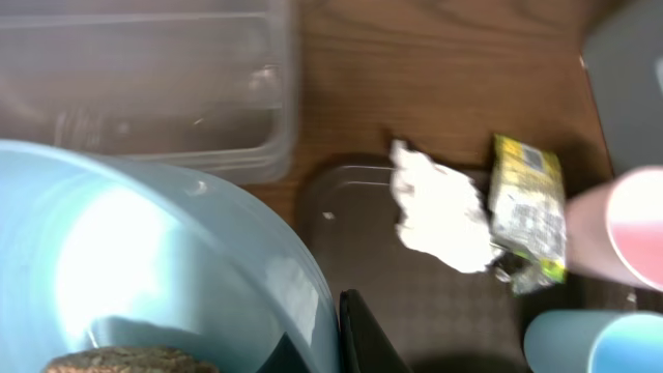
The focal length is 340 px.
checking depth order, the point at (2, 88) or the point at (84, 293) nearer the camera?
A: the point at (84, 293)
B: the point at (2, 88)
A
Range to the point at (161, 298)?
A: 0.22 meters
B: 0.13 meters
C: 0.38 meters
B
At what distance from the camera does the point at (350, 209) appear?
A: 1.10 meters
B: 0.29 meters
C: 0.15 meters
D: 0.56 meters
B
What's the depth of the point at (166, 313) in this frame?
A: 0.07 meters
B: 0.13 meters
B
How far is the point at (625, 205) from me, looking through this camera?
A: 0.21 meters
B: 0.32 meters
C: 0.14 meters
A
For this image, determine the depth of the point at (21, 23).
A: 0.11 meters
B: 0.06 meters
C: 0.32 meters
D: 0.19 meters
C
